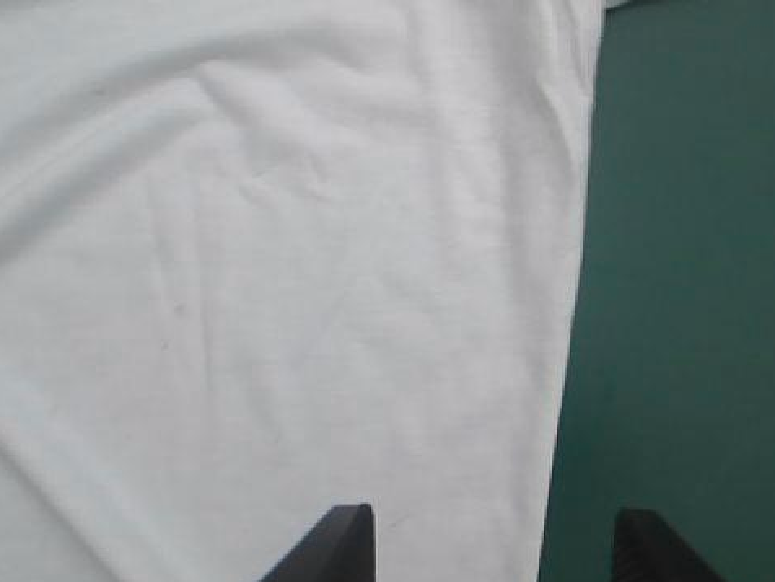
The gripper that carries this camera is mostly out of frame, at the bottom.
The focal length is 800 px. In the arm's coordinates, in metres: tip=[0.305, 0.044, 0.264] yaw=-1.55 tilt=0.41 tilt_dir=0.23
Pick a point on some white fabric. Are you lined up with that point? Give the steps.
White fabric: pixel (275, 232)
Going straight down, the gripper lands at: (527, 457)
Error right in the image ≈ -0.098 m
Error up in the image ≈ 0.083 m
Image right, in the arm's axes = (cos(yaw), sin(yaw)) = (cos(-1.55), sin(-1.55)) = (0.021, -1.000)
Image up, in the arm's axes = (-sin(yaw), cos(yaw)) = (1.000, 0.021)
Move = error right × image right + error up × image up = -0.098 × (0.021, -1.000) + 0.083 × (1.000, 0.021) = (0.081, 0.100) m
Goal = tip + move = (0.305, 0.044) + (0.081, 0.100) = (0.386, 0.144) m
Length of the move = √(0.081² + 0.100²) = 0.129 m
Lined up (within 0.02 m)? 0.129 ≥ 0.02, so no
